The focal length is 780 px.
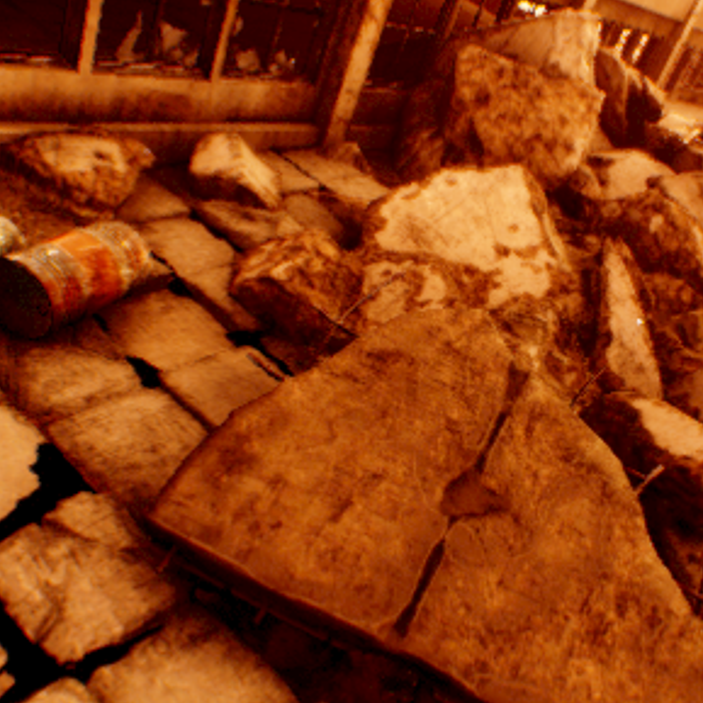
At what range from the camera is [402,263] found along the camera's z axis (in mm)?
6714

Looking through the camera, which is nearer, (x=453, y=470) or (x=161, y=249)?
(x=453, y=470)

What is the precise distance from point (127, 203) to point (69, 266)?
2128 mm

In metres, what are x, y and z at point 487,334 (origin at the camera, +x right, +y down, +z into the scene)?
(0.87, -0.11, 4.75)

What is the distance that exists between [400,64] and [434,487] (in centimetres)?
828

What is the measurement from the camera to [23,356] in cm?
539

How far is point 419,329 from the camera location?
467 centimetres

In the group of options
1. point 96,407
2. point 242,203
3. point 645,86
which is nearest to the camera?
point 96,407

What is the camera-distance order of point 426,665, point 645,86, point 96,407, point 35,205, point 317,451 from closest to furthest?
point 426,665
point 317,451
point 96,407
point 35,205
point 645,86

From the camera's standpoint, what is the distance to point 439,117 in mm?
9833

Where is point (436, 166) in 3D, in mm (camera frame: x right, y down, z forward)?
(1081, -2214, 9307)

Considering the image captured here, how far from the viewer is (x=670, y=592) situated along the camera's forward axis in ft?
12.9

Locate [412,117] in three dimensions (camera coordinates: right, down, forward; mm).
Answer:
(860, -3026, 10136)

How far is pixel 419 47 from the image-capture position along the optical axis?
10.7 meters

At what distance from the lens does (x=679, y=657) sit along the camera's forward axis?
3.74m

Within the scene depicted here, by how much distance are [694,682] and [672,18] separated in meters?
14.7

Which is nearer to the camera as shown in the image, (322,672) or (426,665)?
(426,665)

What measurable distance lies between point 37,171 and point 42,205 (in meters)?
0.28

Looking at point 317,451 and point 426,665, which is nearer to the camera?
point 426,665

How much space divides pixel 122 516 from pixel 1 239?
7.06ft

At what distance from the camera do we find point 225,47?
7921 mm

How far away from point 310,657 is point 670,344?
4.42 meters

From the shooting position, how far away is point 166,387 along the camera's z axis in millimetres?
5583
